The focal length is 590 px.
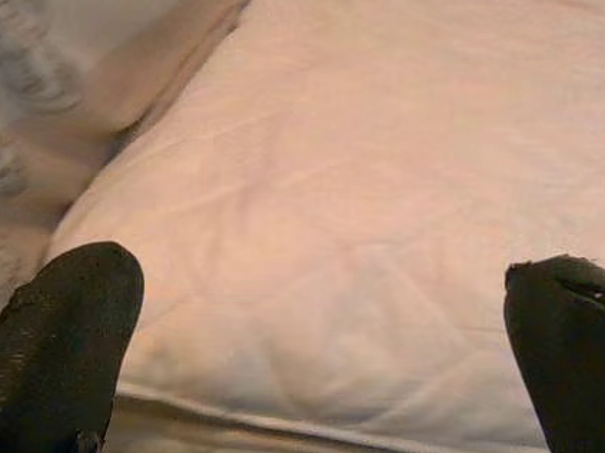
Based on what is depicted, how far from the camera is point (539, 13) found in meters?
0.785

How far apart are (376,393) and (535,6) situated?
25.37 inches

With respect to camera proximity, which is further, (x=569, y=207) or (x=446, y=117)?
(x=446, y=117)

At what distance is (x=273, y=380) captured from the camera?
1.277ft

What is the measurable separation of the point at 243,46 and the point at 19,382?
2.548ft

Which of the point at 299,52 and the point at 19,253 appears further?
the point at 299,52

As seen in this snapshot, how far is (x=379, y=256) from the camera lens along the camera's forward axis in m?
0.431

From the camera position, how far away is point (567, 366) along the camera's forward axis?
0.274ft

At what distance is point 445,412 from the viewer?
376mm

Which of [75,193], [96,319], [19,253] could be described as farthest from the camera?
[75,193]

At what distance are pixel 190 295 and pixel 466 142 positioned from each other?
292 millimetres

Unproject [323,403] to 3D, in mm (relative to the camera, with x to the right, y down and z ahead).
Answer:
(14, 118, 385)

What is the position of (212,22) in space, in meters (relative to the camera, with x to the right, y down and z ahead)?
(-0.133, -0.299, 0.850)

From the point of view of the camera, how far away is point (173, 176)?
0.536m

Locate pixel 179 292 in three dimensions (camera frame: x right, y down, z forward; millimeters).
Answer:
(-90, 48, 419)

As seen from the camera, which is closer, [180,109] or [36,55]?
[36,55]

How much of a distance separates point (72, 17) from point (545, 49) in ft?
1.720

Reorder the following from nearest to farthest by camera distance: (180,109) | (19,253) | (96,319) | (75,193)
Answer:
(96,319), (19,253), (75,193), (180,109)

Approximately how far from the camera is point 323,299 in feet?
1.339

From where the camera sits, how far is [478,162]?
20.32 inches

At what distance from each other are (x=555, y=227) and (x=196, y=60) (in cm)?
50.9

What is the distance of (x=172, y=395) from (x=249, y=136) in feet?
0.920

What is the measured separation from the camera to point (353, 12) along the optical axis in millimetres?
853
